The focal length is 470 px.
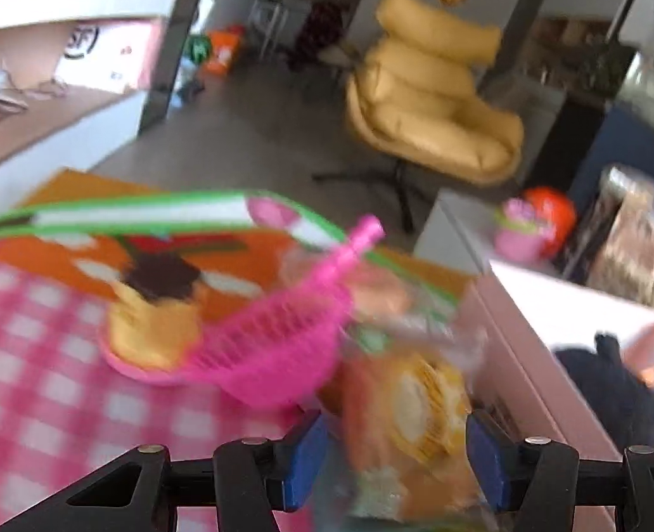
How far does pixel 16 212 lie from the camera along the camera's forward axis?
0.875 feet

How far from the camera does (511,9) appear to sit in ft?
15.040

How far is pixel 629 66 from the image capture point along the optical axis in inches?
67.31

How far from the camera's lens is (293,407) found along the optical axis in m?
0.210

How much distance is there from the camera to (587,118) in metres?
1.942

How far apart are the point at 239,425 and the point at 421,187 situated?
219.2cm

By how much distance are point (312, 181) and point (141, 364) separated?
1.957 m

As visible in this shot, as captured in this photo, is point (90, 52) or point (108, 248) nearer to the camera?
point (108, 248)

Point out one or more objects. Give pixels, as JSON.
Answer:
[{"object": "orange snack packet", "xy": [416, 426]}]

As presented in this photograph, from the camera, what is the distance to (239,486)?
83mm

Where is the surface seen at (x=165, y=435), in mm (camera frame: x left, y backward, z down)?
(67, -174, 65)

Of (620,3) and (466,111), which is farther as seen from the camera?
(620,3)

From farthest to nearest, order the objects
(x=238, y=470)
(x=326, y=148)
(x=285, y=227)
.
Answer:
(x=326, y=148) → (x=285, y=227) → (x=238, y=470)

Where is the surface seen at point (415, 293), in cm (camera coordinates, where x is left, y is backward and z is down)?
(-5.1, -27.2, 1.6)

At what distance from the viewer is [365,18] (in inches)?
178.96

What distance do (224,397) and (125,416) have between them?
4.7 cm

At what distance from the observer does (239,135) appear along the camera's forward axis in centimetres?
239.7

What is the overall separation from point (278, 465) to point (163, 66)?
2.216 m
